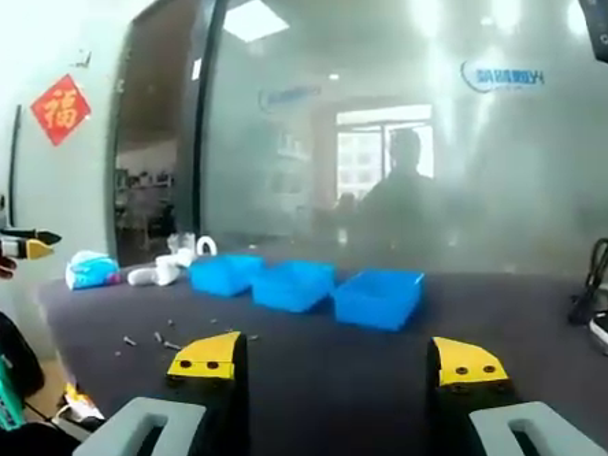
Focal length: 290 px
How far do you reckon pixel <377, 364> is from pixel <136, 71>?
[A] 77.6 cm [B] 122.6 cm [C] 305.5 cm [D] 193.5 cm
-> D
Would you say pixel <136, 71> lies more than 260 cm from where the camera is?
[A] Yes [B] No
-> B
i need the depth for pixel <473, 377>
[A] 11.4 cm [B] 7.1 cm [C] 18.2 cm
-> B
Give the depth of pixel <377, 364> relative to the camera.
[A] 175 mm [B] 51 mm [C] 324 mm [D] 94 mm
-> C
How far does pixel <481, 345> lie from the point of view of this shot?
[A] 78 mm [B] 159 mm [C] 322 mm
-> C
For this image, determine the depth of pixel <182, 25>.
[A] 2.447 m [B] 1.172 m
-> B
